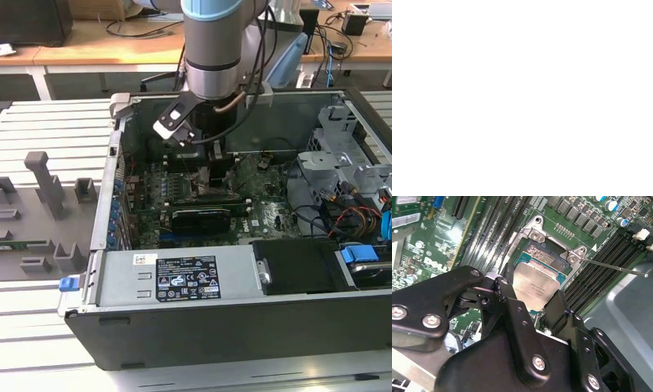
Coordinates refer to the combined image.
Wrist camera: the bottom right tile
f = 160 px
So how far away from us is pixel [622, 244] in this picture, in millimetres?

163 mm

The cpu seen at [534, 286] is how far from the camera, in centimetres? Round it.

15 cm

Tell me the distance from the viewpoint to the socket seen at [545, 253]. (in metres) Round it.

0.17 m

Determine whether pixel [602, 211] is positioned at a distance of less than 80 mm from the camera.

No

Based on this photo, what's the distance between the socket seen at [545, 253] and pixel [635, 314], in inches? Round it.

4 in

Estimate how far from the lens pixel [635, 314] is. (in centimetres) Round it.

16 cm

